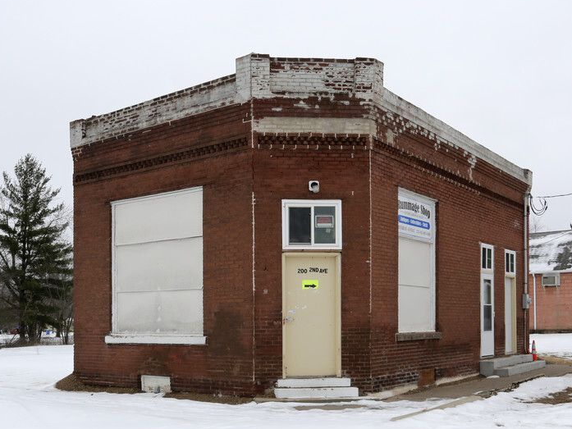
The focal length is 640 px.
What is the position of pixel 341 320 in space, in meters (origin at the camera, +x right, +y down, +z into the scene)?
(0.95, 1.81, 10.93)

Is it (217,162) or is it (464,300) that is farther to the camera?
(464,300)

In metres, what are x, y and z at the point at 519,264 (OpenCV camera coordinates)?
(6.76, 1.45, 18.42)

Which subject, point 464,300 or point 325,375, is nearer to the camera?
point 325,375

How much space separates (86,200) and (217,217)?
4.07 m

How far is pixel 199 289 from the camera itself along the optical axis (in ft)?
38.8

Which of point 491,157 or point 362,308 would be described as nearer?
point 362,308

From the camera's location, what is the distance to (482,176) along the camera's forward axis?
15.9m

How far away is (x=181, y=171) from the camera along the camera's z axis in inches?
486

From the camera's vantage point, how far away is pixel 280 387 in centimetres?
1064

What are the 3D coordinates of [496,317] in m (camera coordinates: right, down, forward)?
(5.50, 2.70, 16.56)

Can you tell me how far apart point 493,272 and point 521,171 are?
404 cm

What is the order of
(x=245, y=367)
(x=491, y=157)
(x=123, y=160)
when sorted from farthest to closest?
(x=491, y=157) → (x=123, y=160) → (x=245, y=367)

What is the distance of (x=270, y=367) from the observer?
35.2 ft

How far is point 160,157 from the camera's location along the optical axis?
1267cm

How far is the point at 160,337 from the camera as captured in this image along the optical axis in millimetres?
12249

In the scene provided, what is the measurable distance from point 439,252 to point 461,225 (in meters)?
1.49

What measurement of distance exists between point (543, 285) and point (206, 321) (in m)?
27.7

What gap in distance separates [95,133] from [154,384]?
557 cm

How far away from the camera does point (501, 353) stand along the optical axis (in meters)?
16.7

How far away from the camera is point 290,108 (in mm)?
11211

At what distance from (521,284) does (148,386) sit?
11.3 meters

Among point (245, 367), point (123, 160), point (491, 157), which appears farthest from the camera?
point (491, 157)
